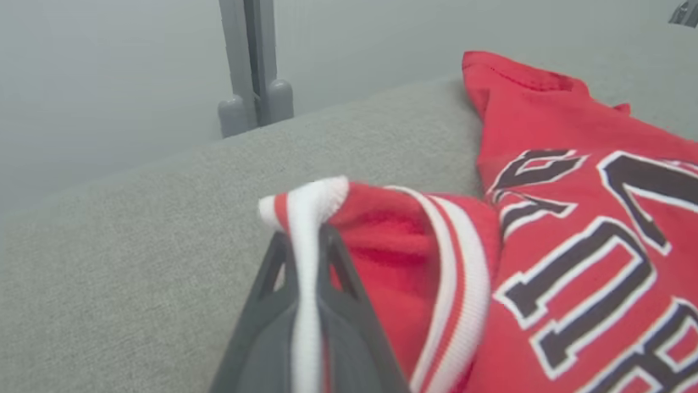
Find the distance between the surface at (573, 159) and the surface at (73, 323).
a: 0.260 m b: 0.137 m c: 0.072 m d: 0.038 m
a
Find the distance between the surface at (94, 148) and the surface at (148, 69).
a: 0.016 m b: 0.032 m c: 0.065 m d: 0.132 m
d
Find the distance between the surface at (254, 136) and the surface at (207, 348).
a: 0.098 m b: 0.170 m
b
